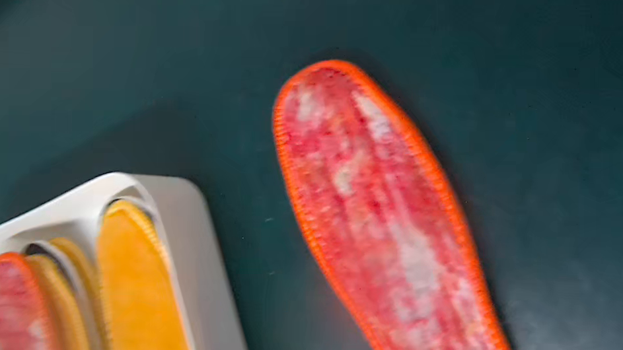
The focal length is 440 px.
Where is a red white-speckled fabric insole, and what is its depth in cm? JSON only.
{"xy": [367, 186], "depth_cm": 20.5}
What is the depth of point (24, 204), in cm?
32.9
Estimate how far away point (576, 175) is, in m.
0.176
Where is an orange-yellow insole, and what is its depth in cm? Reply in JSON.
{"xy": [147, 340], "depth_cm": 23.0}
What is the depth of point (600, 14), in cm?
17.0
